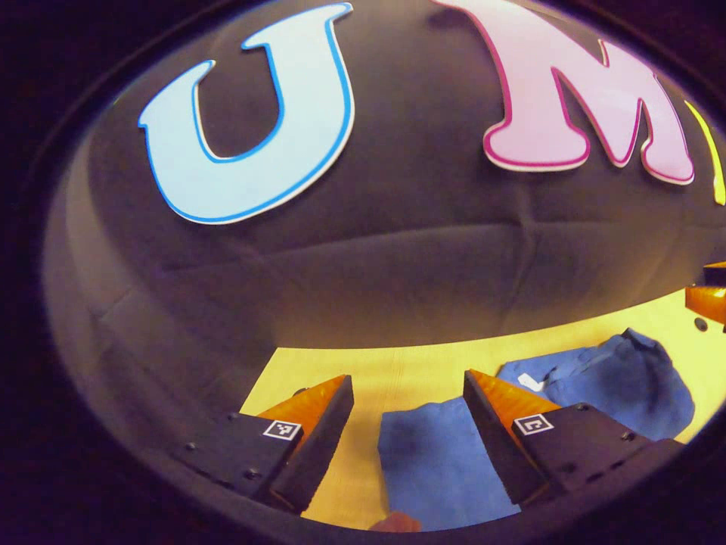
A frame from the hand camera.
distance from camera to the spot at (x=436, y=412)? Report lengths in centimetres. 29.7 cm
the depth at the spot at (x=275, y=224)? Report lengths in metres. 0.257 m
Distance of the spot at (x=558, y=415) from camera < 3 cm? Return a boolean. false
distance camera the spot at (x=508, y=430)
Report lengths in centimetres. 6.1 cm
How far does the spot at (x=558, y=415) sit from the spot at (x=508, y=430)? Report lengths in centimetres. 2.1 cm
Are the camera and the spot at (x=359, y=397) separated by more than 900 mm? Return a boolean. false
